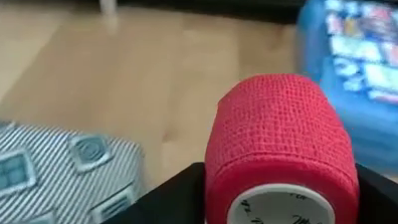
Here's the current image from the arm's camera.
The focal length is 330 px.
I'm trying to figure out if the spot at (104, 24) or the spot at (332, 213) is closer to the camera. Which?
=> The spot at (332, 213).
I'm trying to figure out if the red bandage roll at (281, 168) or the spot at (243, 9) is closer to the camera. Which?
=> The red bandage roll at (281, 168).
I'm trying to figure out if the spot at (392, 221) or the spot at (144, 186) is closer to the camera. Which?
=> The spot at (392, 221).
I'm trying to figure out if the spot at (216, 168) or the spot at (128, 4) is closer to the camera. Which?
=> The spot at (216, 168).
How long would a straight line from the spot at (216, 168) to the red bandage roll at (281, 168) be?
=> Roughly 0.018 m.
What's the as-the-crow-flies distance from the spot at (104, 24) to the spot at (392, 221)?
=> Roughly 0.267 m.
